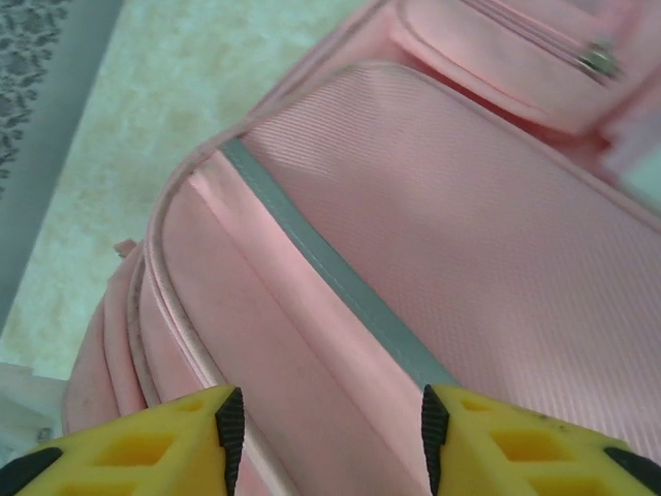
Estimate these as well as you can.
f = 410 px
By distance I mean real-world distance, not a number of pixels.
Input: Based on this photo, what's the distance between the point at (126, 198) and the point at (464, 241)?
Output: approximately 432 millimeters
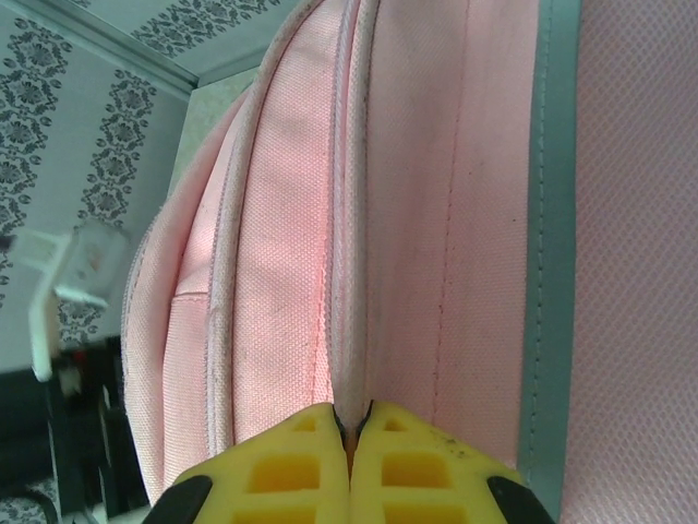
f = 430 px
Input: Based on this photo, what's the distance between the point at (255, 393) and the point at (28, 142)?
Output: approximately 699 millimeters
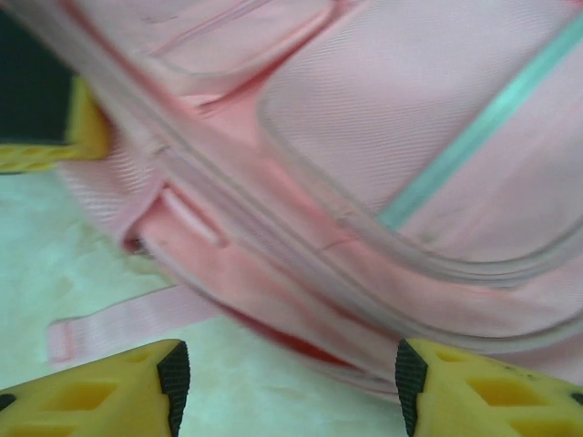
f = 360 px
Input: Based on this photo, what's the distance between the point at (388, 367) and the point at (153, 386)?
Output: approximately 114 millimeters
